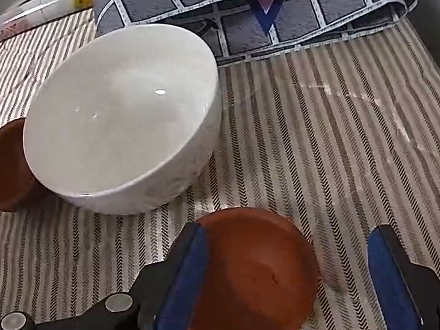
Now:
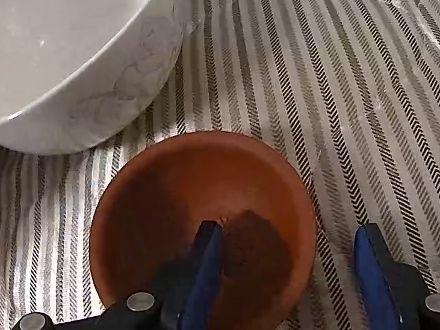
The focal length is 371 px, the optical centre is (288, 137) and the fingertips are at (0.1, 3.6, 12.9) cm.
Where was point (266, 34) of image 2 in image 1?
[278, 125]
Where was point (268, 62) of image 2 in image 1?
[279, 148]
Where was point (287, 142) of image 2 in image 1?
[294, 213]
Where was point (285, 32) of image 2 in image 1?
[292, 124]
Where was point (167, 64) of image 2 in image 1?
[210, 153]
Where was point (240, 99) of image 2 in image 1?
[260, 179]
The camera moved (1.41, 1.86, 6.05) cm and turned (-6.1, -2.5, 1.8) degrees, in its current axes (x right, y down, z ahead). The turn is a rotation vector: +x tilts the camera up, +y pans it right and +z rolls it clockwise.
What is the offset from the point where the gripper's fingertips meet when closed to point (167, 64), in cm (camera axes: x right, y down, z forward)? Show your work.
In image 1: (210, 153)
Lens distortion: small
Without the rotation = (210, 153) rotated by (6.1, 2.5, -1.8) degrees = (227, 116)
Parallax in x = 227 − 167 = 60 px
Pixels from centre = 227 − 288 = -61 px
Depth = (focal length × move right − pixels from centre × move ahead) / parallax = (371 × 1.41 − (-61) × 6.05) / 60 = (523.11 − (-369.05)) / 60 = 892.16 / 60 = 14.9 cm
Right of the camera ≈ -5.1 cm
Down from the camera ≈ -3.1 cm
Offset = (right, down, depth) − fingertips = (-5.1, -3.1, 14.9) − (0.1, 3.6, 12.9) = (-5.2, -6.7, 2.0) cm
Is that point where the fingertips would close? no
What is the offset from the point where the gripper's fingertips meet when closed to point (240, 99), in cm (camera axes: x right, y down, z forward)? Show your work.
In image 1: (260, 179)
Lens distortion: small
Without the rotation = (260, 179) rotated by (6.1, 2.5, -1.8) degrees = (277, 140)
Parallax in y = 140 − 99 = 41 px
Pixels from centre = 140 − 137 = 3 px
Depth = (focal length × move down − pixels from centre × move ahead) / parallax = (371 × 1.86 − 3 × 6.05) / 41 = (690.06 − 18.15) / 41 = 671.91 / 41 = 16.4 cm
Right of the camera = (x − centre x) × depth / focal length = (240 − 288) × 16.4 / 371 = -2.1 cm
Down from the camera = (y − centre y) × depth / focal length = (99 − 137) × 16.4 / 371 = -1.7 cm
Offset = (right, down, depth) − fingertips = (-2.1, -1.7, 16.4) − (0.1, 3.6, 12.9) = (-2.2, -5.3, 3.5) cm
Is that point where the fingertips would close? no
